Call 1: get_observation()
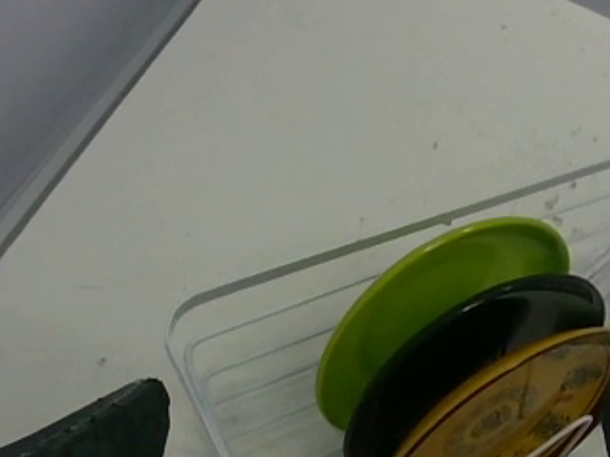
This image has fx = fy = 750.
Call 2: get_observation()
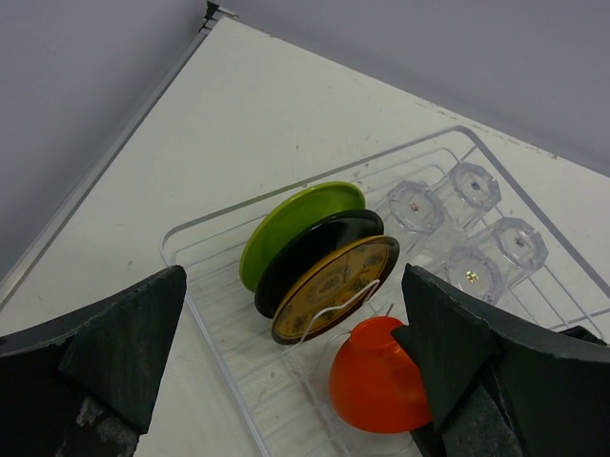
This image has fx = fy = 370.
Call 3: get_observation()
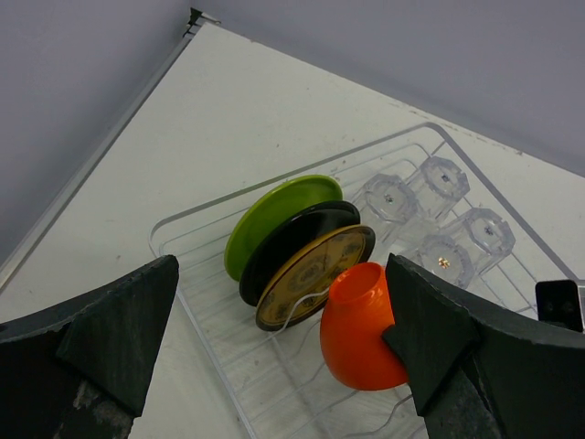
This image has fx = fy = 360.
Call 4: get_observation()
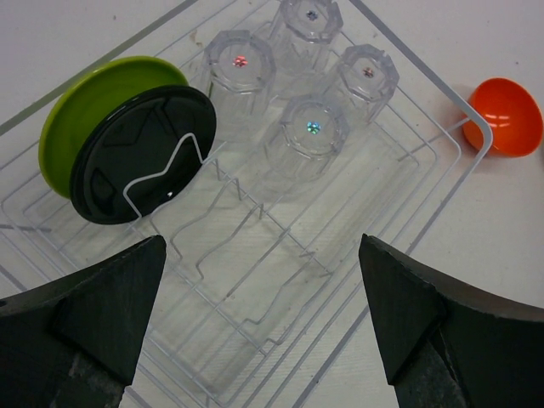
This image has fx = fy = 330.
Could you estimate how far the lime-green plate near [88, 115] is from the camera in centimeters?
24 centimetres
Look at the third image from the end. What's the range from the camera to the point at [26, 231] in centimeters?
39 centimetres
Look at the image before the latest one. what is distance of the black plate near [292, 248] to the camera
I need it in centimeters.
32 centimetres
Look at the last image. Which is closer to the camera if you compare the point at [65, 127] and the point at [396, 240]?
The point at [65, 127]
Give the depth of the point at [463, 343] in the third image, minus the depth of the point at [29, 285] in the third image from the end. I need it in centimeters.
-28 centimetres
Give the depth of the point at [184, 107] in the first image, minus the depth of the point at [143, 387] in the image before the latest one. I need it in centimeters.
42 centimetres
